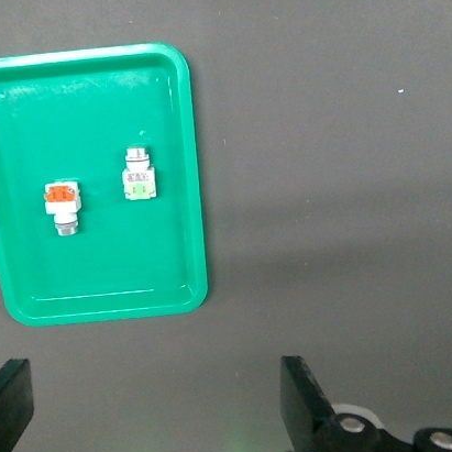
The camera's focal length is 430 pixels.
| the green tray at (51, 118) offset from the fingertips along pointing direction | 0.36 m |
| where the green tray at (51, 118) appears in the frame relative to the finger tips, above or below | Above |
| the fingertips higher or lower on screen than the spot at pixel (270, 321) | Lower |
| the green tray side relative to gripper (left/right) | Left |
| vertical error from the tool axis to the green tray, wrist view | 0.16 m up |
